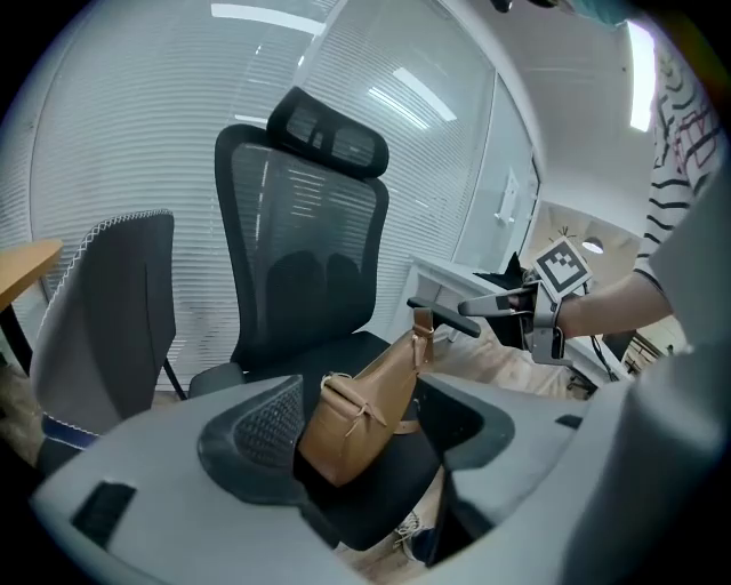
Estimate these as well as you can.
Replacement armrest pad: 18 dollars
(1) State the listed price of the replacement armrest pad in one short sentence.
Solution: The replacement armrest pad costs 18 dollars.
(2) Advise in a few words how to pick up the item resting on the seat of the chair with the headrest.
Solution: Grip its strap and lift gently.
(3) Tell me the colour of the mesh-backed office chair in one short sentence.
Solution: The mesh-backed office chair is black.
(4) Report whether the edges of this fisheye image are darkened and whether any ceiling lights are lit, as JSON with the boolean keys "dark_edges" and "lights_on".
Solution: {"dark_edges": true, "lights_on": true}
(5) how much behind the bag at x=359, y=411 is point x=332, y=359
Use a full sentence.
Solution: Compared with the bag at x=359, y=411, point x=332, y=359 is farther from the lens by 36.5 cm.
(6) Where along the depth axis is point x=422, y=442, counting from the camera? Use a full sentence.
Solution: In this image, the depth of point x=422, y=442 is roughly 31.6 cm.
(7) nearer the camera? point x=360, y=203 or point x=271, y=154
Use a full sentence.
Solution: Out of point x=360, y=203 and point x=271, y=154, closest to the camera is point x=271, y=154.
